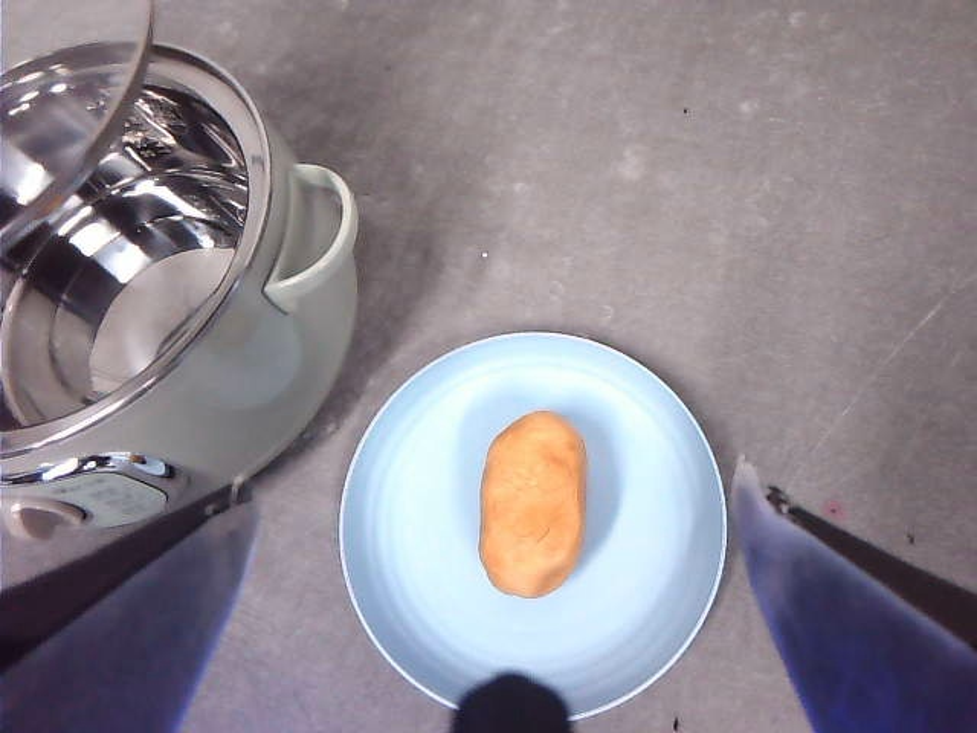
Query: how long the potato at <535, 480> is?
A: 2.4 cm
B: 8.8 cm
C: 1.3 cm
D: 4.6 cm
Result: B: 8.8 cm
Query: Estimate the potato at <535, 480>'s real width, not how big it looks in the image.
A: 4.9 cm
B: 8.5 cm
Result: A: 4.9 cm
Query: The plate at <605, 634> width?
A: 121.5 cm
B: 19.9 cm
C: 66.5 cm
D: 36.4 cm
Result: B: 19.9 cm
